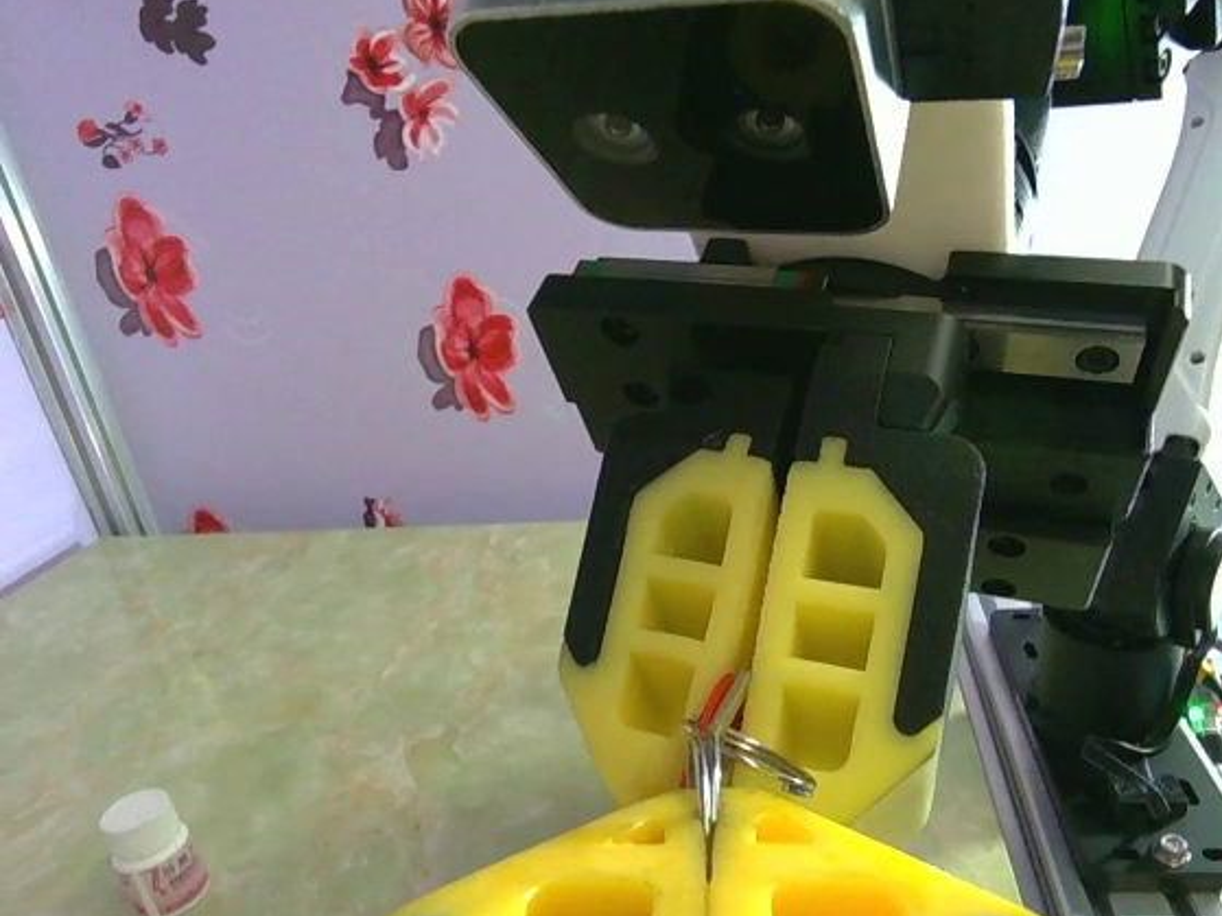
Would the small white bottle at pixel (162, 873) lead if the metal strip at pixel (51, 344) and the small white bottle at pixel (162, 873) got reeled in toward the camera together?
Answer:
Yes.
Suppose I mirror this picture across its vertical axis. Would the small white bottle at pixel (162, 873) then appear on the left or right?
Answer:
Right.
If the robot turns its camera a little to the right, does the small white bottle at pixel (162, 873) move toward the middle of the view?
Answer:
No.
